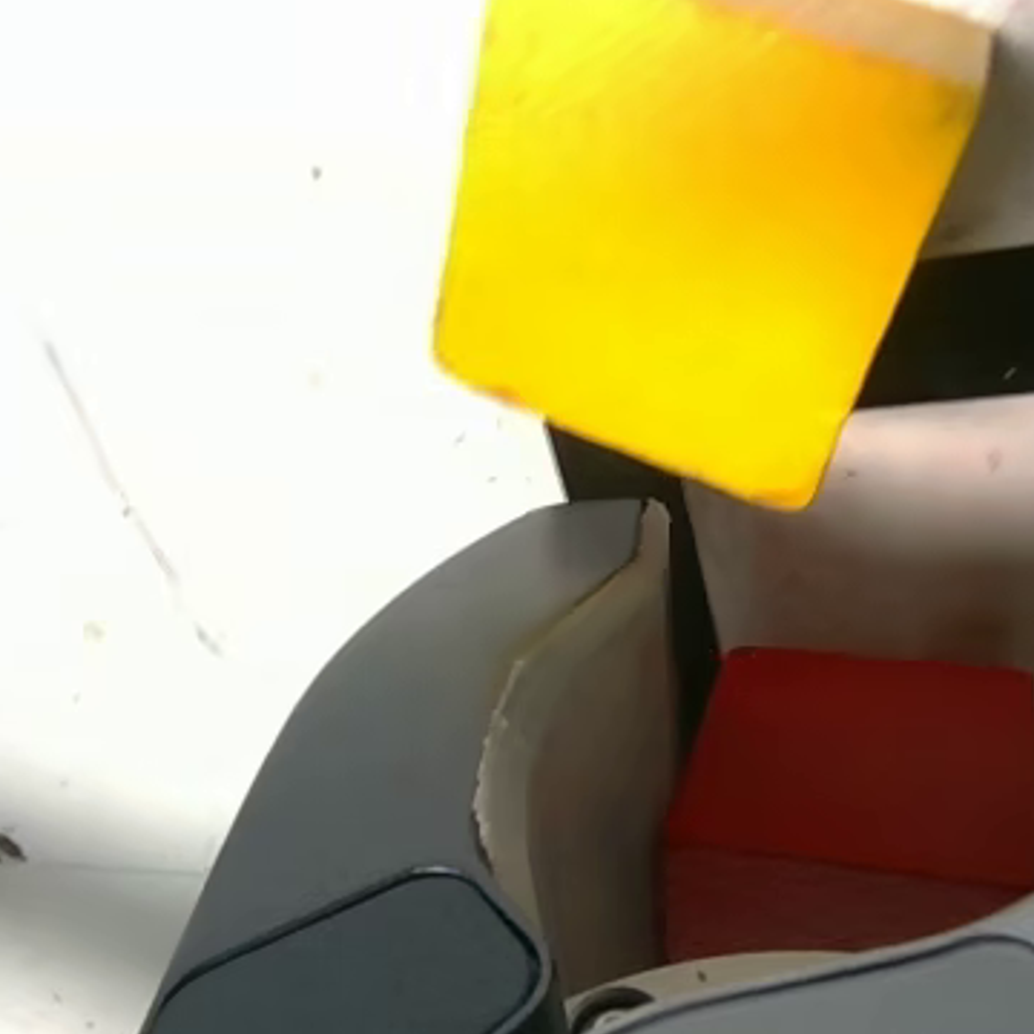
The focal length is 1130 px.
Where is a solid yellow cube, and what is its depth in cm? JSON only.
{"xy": [693, 213], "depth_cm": 9.4}
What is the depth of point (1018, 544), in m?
0.148
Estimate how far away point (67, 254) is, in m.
0.163
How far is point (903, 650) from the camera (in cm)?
16.2
